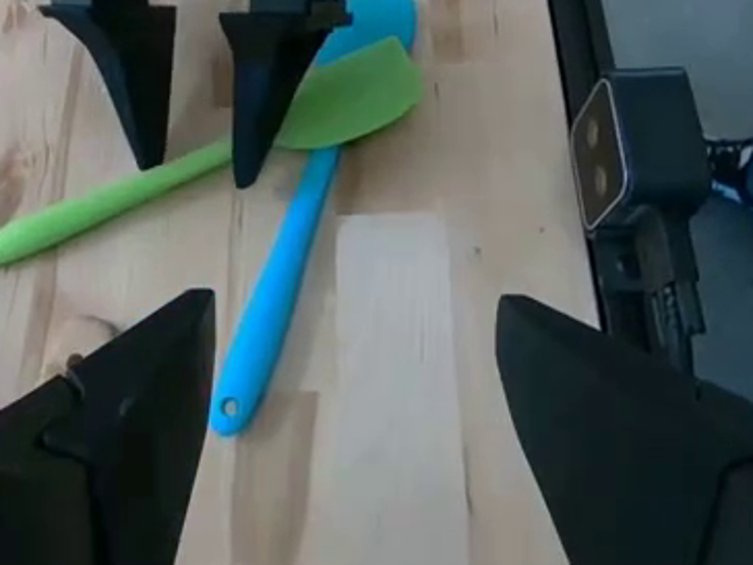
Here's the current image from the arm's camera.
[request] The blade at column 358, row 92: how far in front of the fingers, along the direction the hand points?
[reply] That'd be 196mm.
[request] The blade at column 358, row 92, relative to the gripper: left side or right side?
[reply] Easy: right.
